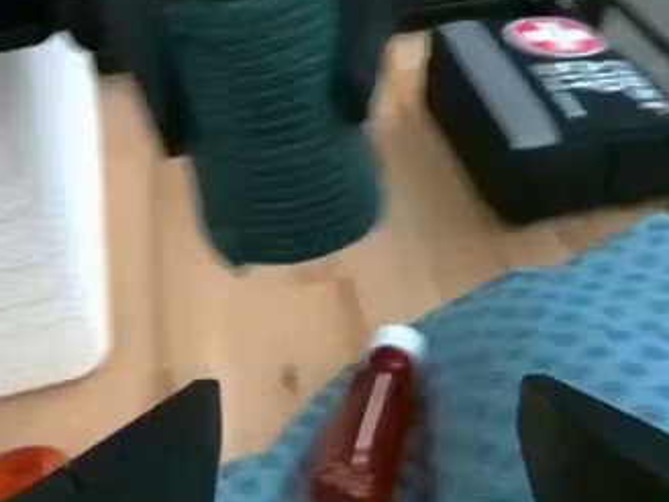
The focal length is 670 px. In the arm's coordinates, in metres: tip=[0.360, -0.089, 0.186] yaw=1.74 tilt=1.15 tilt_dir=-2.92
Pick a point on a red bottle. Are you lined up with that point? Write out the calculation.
Red bottle: at (364, 439)
Spot straight below the gripper: below the image
Error right in the image ≈ -0.008 m
Error up in the image ≈ 0.094 m
Image right, in the arm's axes = (cos(yaw), sin(yaw)) = (cos(1.74), sin(1.74)) = (-0.168, 0.986)
Image up, in the arm's axes = (-sin(yaw), cos(yaw)) = (-0.986, -0.168)
Move = error right × image right + error up × image up = -0.008 × (-0.168, 0.986) + 0.094 × (-0.986, -0.168) = (-0.091, -0.024) m
Target = tip + move = (0.360, -0.089) + (-0.091, -0.024) = (0.269, -0.113) m
Distance to move = √((-0.091)² + (-0.024)²) = 0.094 m
Lined up (within 0.02 m)? 0.094 ≥ 0.02, so no
